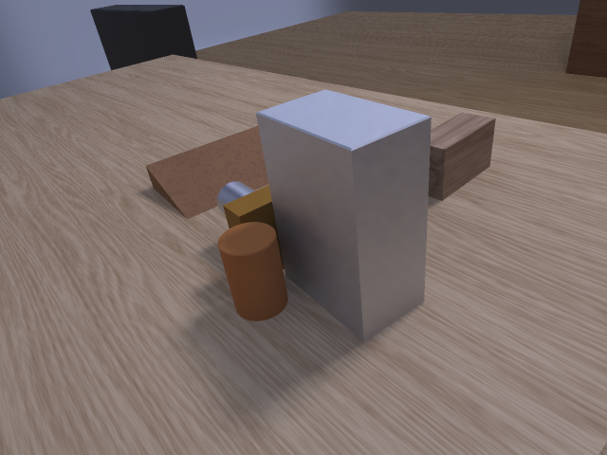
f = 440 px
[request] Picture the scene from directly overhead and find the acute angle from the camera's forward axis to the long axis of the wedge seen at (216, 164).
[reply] 58 degrees
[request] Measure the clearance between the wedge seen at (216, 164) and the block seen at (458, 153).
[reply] 10.8 cm
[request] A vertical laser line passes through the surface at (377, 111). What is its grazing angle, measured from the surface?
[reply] 90 degrees
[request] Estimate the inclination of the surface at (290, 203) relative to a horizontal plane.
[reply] 90 degrees
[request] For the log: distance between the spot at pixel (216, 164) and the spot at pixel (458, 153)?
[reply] 22.6 cm
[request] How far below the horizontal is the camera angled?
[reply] 33 degrees
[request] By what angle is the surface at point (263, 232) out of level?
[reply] 0 degrees
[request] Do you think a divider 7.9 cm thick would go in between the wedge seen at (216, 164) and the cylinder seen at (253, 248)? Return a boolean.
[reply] True
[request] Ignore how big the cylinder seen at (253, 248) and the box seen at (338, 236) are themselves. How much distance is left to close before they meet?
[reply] 0.9 cm
